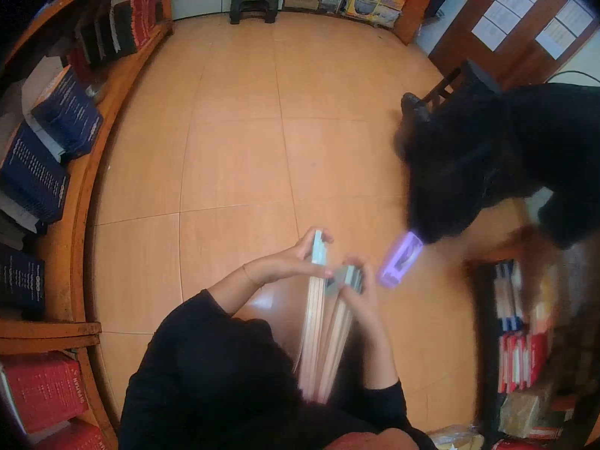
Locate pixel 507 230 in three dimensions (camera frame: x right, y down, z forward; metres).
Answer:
(0.991, 0.017, 0.772)

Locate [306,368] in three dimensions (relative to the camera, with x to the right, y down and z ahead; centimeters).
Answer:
(0.8, 23.3, 32.4)

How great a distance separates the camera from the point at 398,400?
0.319m

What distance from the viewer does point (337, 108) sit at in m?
0.985

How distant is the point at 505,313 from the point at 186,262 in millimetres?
1179

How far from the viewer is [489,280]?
682 millimetres

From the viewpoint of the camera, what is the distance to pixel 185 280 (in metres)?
0.646

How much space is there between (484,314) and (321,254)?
85.5 cm

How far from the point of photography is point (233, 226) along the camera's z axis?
736 mm

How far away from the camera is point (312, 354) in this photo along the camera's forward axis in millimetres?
333

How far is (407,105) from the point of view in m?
0.852

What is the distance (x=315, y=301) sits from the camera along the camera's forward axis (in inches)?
14.27

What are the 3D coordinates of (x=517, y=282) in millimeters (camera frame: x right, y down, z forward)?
(800, 204, 543)

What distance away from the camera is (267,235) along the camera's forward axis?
75.1cm
